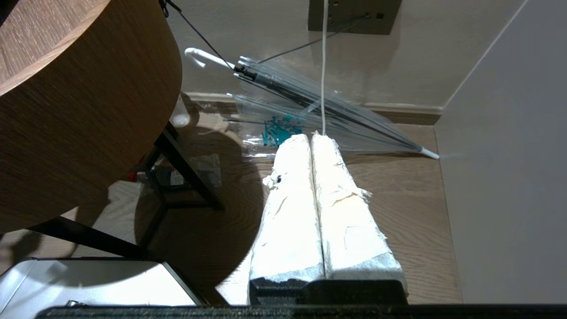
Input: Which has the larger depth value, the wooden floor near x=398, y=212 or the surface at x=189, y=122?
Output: the surface at x=189, y=122
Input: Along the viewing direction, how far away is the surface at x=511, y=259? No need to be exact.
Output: about 490 millimeters
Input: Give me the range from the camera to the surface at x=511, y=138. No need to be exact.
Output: about 514 millimeters
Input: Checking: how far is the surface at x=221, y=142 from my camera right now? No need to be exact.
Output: about 826 millimeters
